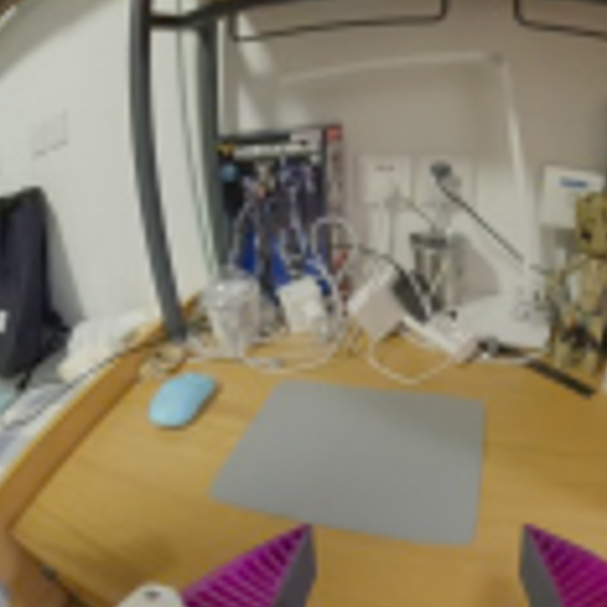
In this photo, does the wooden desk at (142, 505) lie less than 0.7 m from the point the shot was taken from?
yes
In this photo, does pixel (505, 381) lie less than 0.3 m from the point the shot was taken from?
no
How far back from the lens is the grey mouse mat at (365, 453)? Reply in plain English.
The grey mouse mat at (365, 453) sits 0.452 m from the camera.
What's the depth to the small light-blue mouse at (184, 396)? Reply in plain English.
The z-distance from the camera to the small light-blue mouse at (184, 396) is 0.555 m.
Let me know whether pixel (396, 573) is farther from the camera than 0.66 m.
no
